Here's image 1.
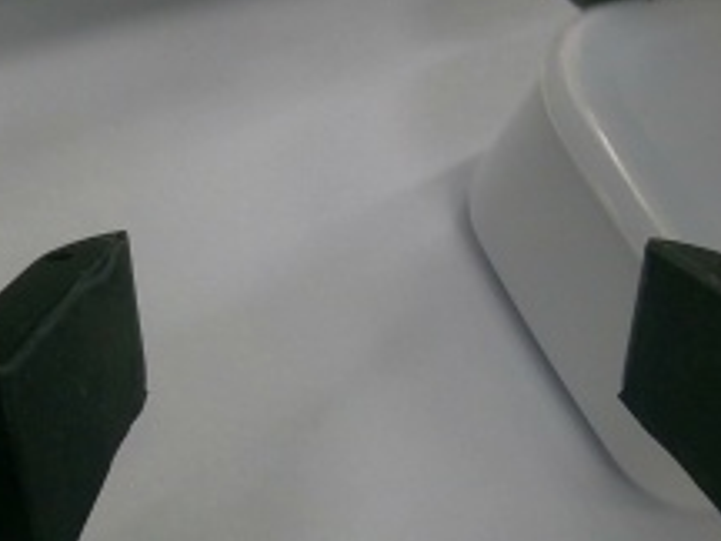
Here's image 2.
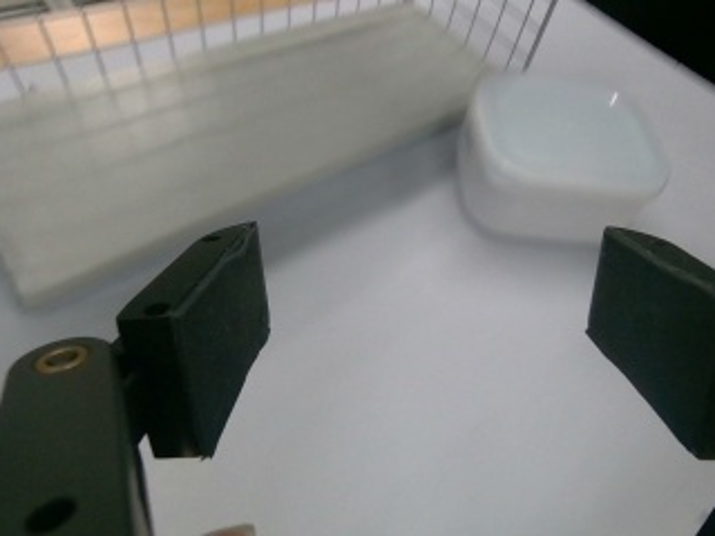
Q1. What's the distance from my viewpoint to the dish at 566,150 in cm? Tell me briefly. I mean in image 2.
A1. 29.2 cm or so.

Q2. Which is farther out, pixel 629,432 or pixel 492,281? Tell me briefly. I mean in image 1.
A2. That would be pixel 492,281.

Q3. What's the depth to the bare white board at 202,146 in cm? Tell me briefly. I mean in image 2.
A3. About 32.8 cm from the camera.

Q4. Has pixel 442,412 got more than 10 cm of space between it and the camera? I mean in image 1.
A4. Yep.

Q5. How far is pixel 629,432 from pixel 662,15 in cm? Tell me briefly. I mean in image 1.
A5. Close to 10.4 cm.

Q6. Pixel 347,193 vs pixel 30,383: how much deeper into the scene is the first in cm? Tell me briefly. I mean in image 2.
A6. by 27.2 cm

